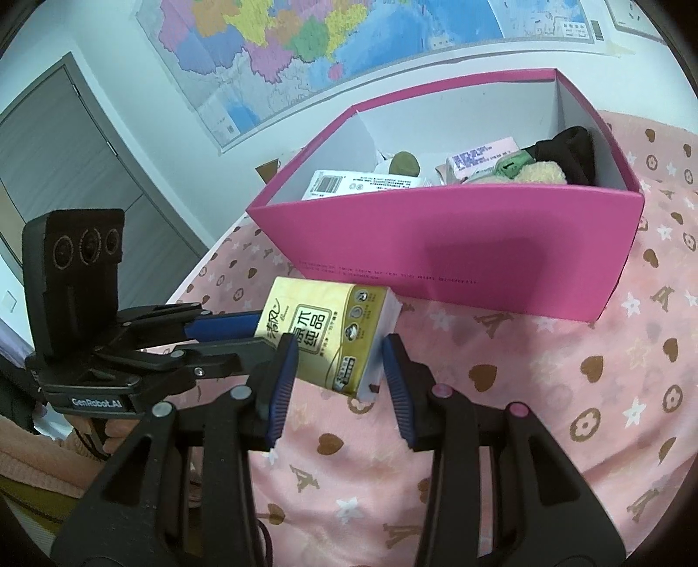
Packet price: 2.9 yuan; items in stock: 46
**Question:** Along the viewing direction, how far away is the point at column 480, row 158? (in inches) Digits only.
**Answer:** 7.6

**Question:** Can you measure the barcode at column 328, row 184 to the tissue pack at column 333, row 338? (in inches) Digits only.
**Answer:** 6.7

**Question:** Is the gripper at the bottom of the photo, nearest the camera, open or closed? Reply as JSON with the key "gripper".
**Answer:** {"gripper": "open"}

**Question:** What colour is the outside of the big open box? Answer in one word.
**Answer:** Pink

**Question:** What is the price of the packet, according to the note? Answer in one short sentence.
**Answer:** The packet costs 2.9 yuan.

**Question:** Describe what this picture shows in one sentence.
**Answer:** Two grippers are around a yellow and white packet with Chinese writing, in front of an open box of assorted items on a patterned cloth, with a map on the wall behind.

**Question:** Camera distance of pixel column 379, row 186? (in inches) Digits only.
**Answer:** 8.5

